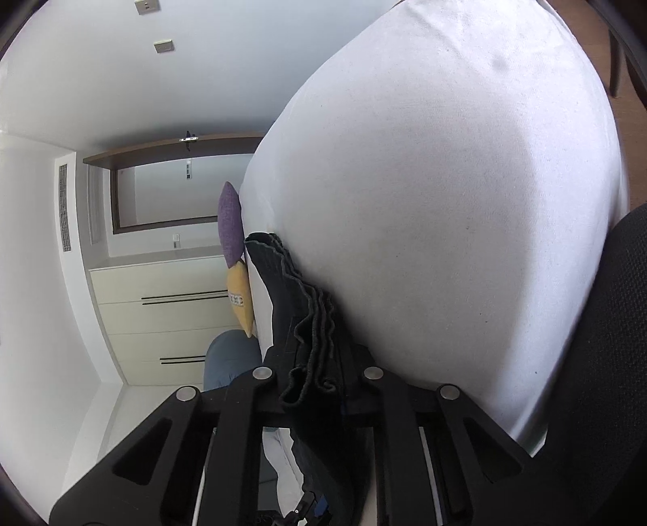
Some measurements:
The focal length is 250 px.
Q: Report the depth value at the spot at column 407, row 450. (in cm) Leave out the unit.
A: 4.8
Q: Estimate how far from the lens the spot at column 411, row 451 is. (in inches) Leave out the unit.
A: 1.9
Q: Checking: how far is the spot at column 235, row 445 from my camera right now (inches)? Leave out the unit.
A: 2.0
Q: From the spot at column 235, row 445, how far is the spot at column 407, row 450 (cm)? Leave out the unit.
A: 4.4
